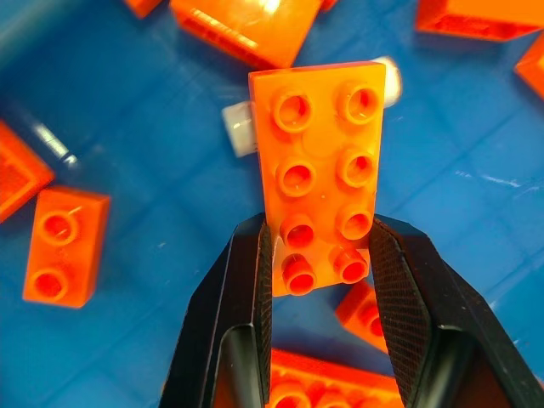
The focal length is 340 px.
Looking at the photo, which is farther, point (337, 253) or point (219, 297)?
point (337, 253)

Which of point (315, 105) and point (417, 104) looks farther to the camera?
point (417, 104)

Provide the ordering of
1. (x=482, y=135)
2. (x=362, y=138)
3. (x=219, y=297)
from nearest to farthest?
(x=219, y=297) < (x=362, y=138) < (x=482, y=135)

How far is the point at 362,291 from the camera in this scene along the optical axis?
107 mm

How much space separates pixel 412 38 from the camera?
105 millimetres

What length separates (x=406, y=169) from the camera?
0.113m

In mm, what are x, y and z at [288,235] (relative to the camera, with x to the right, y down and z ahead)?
(6, 9, 97)

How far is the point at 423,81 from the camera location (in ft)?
0.357

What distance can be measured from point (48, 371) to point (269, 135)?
10.7cm

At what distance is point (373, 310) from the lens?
4.21 inches

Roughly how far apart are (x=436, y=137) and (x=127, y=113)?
0.329 feet

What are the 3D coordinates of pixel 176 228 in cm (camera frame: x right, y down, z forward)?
(-2.9, 0.8, 10.5)

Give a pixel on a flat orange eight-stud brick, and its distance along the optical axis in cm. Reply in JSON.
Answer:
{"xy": [320, 169], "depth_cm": 8.8}

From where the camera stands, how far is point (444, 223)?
122mm

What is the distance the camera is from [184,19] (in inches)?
3.27

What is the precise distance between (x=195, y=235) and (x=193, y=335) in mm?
48

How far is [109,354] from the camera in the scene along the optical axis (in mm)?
112
